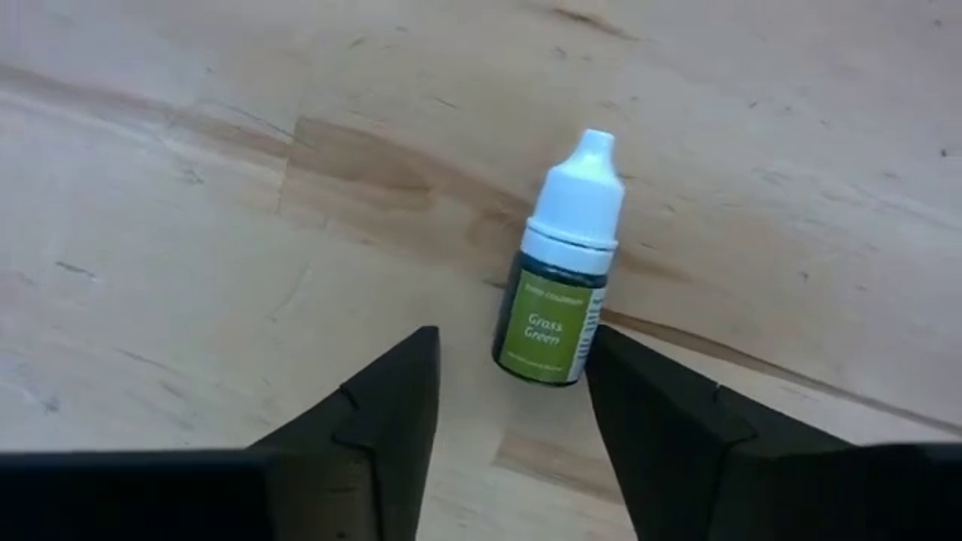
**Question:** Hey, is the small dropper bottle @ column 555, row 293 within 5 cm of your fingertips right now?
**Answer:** Yes

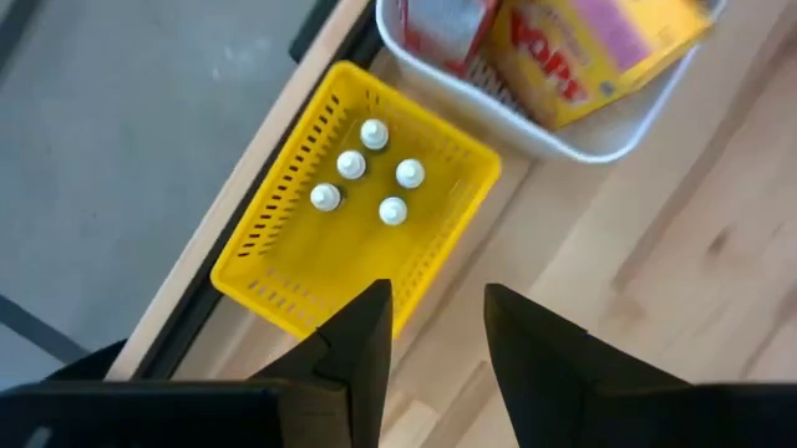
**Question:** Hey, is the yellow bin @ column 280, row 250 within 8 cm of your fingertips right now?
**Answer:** No

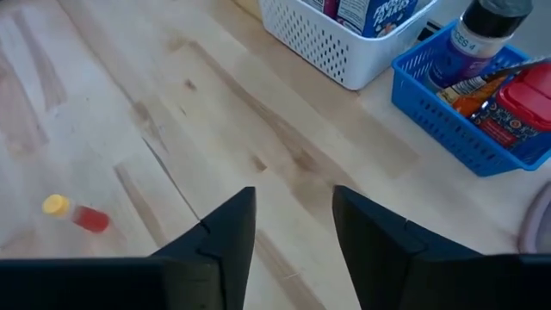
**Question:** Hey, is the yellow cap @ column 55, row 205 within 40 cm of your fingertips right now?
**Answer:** Yes

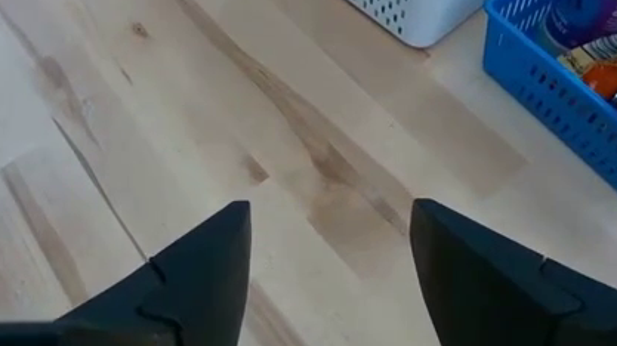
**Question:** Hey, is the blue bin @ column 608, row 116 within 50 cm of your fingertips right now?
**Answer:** Yes

